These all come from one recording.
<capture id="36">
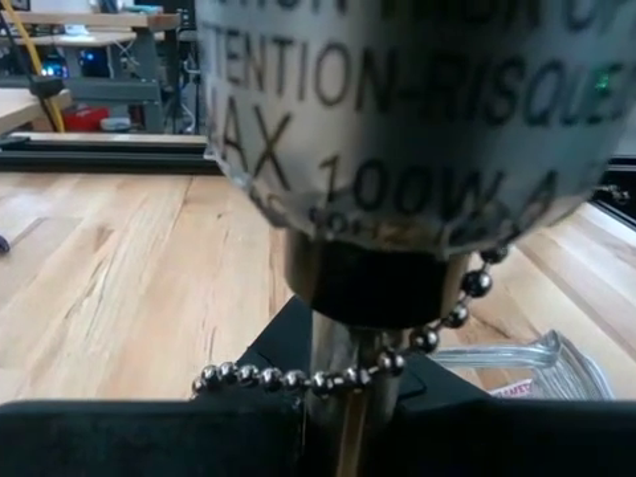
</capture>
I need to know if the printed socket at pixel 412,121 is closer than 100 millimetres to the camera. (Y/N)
Y.
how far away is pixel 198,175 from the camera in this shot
Its depth is about 437 millimetres.
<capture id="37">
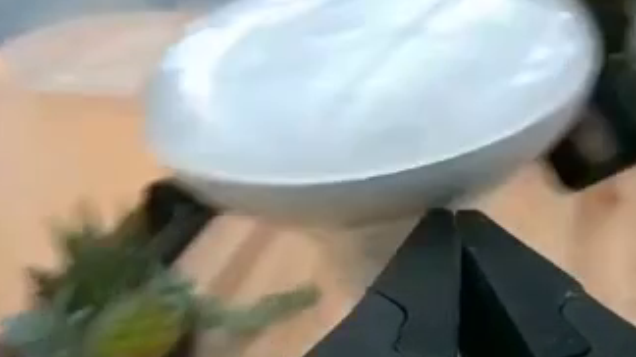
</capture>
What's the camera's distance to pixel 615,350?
It's about 59 millimetres away.
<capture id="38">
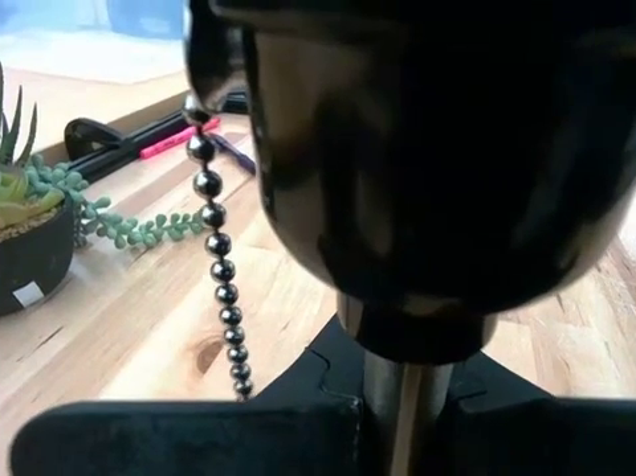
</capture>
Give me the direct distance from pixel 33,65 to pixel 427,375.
Close to 929 millimetres.
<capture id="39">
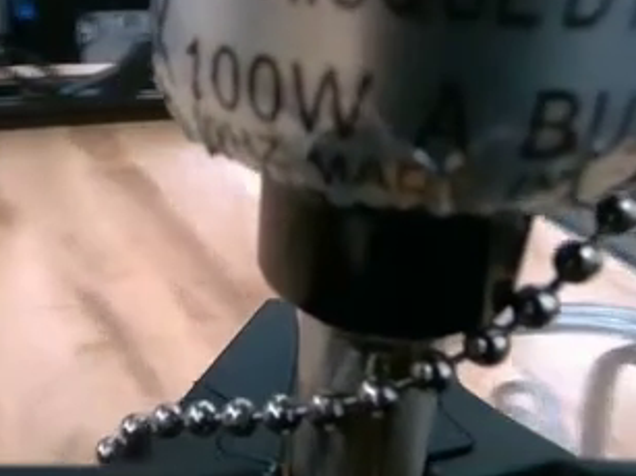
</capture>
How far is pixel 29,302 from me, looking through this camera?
It's roughly 269 millimetres from the lens.
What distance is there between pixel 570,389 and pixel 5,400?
The distance is about 215 millimetres.
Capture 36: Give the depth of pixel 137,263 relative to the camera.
Maybe 289 millimetres.
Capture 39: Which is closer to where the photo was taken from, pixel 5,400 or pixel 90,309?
The nearer one is pixel 5,400.
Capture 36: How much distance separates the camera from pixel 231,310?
About 255 millimetres.
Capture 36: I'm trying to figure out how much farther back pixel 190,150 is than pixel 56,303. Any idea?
232 millimetres farther.
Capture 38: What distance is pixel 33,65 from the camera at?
Somewhere near 769 millimetres.
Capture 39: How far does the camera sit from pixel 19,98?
Pixel 19,98 sits about 436 millimetres away.
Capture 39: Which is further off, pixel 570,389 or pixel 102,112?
Probably pixel 102,112.
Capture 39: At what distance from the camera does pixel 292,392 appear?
It's 68 millimetres away.
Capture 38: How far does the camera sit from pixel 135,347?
Depth: 248 millimetres.
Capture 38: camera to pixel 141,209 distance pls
That's 389 millimetres.
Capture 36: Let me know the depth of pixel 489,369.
That's 235 millimetres.
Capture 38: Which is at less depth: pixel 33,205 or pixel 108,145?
It looks like pixel 33,205 is nearer.
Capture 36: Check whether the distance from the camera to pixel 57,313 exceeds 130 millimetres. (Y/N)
Y.
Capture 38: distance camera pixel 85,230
Somewhere near 323 millimetres.
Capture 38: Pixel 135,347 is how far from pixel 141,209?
approx 174 millimetres
